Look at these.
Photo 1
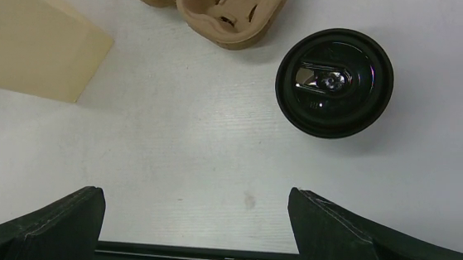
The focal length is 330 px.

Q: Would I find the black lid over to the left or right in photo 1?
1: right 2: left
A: 1
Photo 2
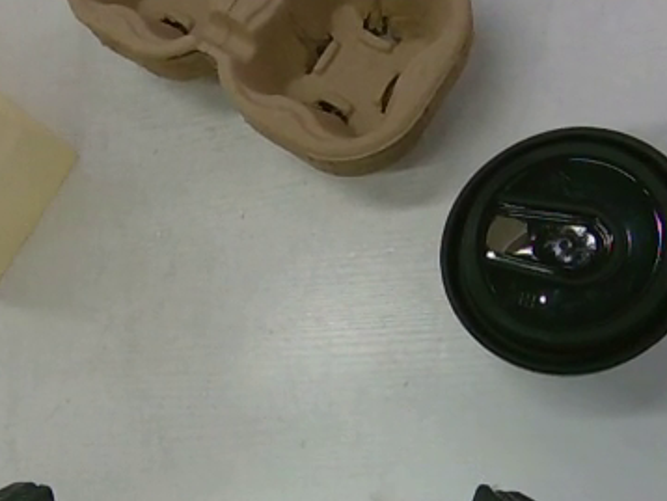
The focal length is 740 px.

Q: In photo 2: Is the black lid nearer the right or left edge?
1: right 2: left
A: 1
